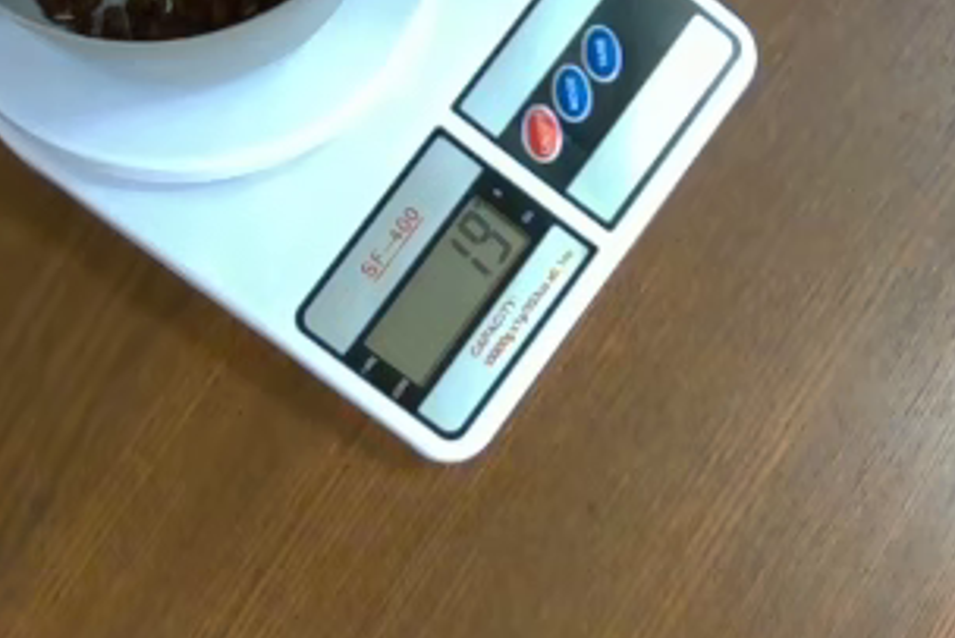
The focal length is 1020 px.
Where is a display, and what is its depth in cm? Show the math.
Location: (482, 246)
Endpoints: (393, 365), (502, 218)
Size in pixels = sqrt((502 - 393)**2 + (365 - 218)**2) = 183 px
Real size ~ 5.1 cm
Depth = focal length * real size / size in pixels = 1020 * 5.1 / 183 = 28.4 cm
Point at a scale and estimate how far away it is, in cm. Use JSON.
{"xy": [403, 190], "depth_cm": 27.9}
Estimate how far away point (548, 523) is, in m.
0.291
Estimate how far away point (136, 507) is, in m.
0.292
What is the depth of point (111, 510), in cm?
29.2
